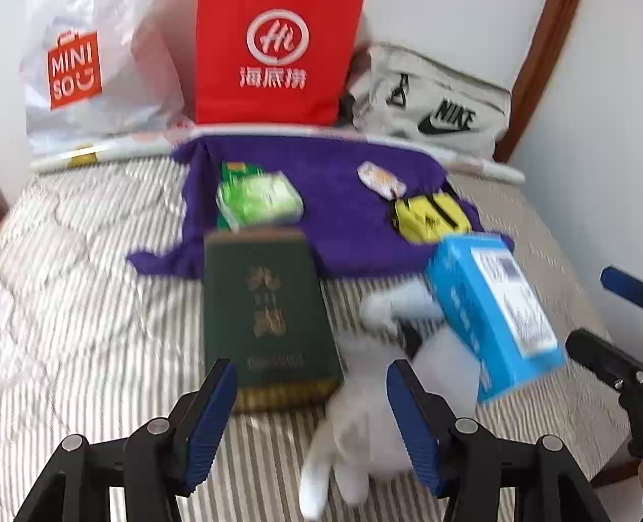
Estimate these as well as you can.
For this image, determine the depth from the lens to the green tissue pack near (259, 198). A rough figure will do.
Around 30 centimeters

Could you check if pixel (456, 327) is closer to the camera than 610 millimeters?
Yep

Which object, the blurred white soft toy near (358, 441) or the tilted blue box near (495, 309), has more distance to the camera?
The tilted blue box

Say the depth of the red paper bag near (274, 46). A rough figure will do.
Around 36 centimeters

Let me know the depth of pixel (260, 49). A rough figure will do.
Around 36 centimeters

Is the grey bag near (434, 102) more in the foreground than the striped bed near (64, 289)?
Nope

